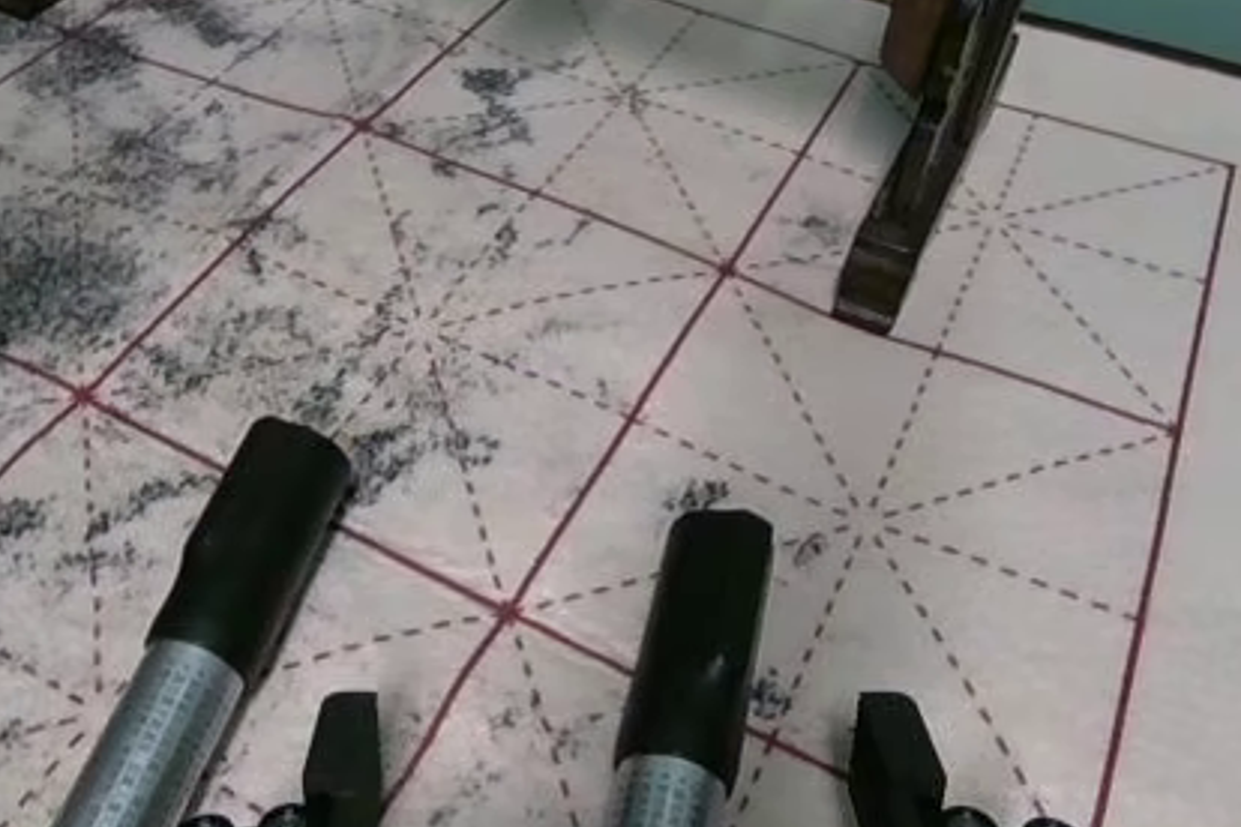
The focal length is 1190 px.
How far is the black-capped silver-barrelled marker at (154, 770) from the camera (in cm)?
17.5
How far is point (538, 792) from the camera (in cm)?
18.3
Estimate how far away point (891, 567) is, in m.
0.212
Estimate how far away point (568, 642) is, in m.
0.201
